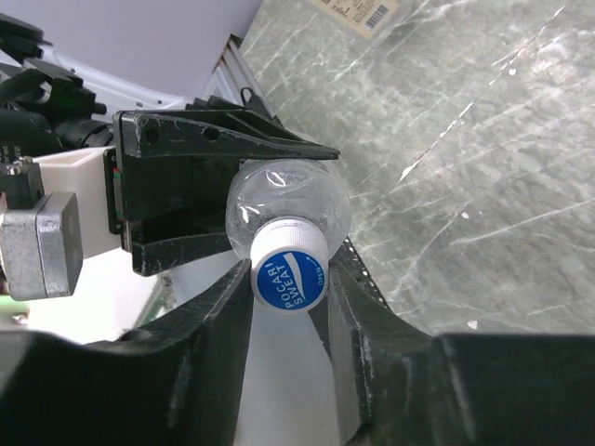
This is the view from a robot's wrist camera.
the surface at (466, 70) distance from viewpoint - 37.9 cm.
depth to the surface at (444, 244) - 38.0 cm.
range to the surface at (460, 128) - 37.9 cm.
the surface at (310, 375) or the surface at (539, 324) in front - The surface at (539, 324).
